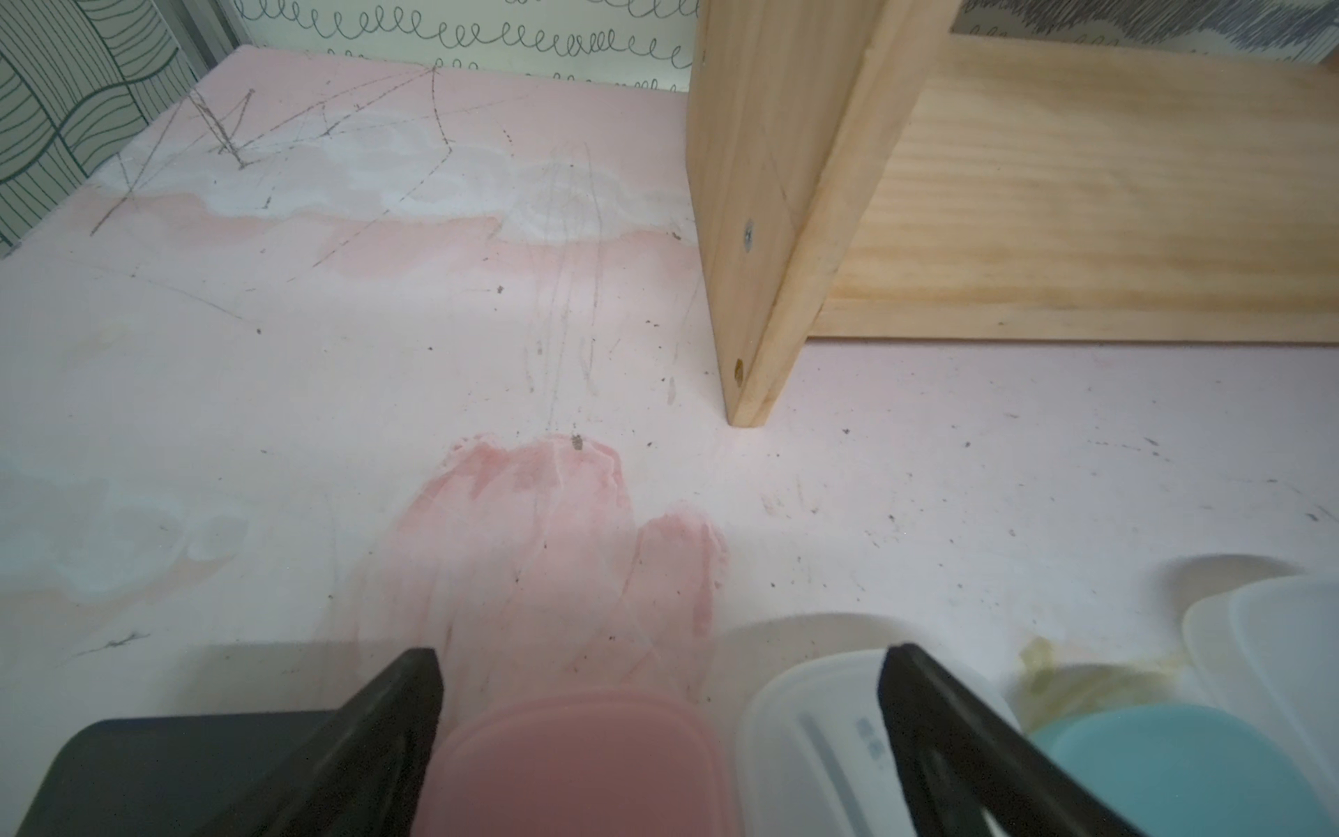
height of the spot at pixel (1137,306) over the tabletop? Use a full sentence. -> Relative to the tabletop, the height of the spot at pixel (1137,306) is 0.064 meters.
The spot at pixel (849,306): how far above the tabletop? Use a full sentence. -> Relative to the tabletop, the height of the spot at pixel (849,306) is 0.063 meters.
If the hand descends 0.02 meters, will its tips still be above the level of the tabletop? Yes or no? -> yes
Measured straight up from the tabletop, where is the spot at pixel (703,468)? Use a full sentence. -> The spot at pixel (703,468) is 0.000 meters above the tabletop.
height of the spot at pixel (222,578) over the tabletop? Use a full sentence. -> Measured up from the tabletop, the spot at pixel (222,578) is at 0.000 meters.
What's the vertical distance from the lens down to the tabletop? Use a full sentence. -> The lens's height over the tabletop is 0.156 meters.
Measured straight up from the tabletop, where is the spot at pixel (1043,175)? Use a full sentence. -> Measured up from the tabletop, the spot at pixel (1043,175) is at 0.067 meters.
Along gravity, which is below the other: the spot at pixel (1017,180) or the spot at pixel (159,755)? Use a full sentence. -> The one that's lower is the spot at pixel (159,755).
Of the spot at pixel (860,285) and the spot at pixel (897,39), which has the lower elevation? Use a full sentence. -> The one that's lower is the spot at pixel (860,285).
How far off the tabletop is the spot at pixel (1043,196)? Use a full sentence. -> The spot at pixel (1043,196) is 0.066 meters above the tabletop.
